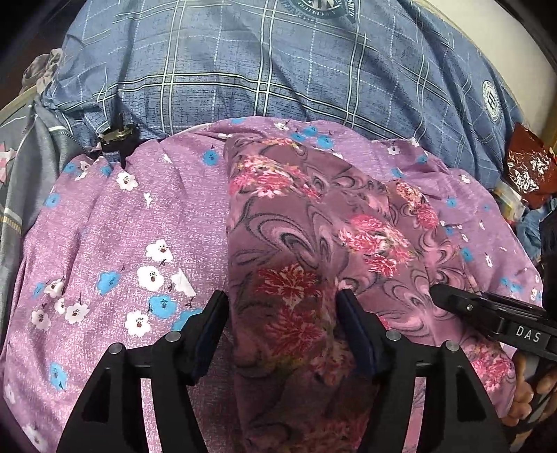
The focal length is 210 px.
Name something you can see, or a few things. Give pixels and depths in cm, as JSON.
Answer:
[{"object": "small garment", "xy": [306, 244], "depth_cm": 10.9}, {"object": "blue checked pillow", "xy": [243, 70], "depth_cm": 23.5}, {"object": "lilac floral sheet", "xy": [115, 227], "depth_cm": 14.4}]

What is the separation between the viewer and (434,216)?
16.1 cm

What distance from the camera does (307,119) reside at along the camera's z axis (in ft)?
0.94

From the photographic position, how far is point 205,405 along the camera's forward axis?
3.46 inches

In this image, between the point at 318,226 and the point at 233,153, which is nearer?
the point at 318,226

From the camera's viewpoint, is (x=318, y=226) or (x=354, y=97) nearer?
(x=318, y=226)

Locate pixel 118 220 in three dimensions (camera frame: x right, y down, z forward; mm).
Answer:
(-142, -15, 148)

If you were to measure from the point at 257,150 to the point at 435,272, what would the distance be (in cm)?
17.6

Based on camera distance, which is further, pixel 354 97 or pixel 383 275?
pixel 354 97

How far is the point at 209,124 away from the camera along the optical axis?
26.1cm

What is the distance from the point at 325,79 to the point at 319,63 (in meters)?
0.03

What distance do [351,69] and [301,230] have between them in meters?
0.32

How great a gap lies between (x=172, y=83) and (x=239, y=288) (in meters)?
0.31

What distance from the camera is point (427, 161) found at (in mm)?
298

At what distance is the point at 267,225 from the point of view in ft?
0.36

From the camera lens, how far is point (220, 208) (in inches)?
7.14

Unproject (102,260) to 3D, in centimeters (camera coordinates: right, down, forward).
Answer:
(-14.0, 1.8, 12.6)

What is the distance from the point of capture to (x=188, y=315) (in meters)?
0.12
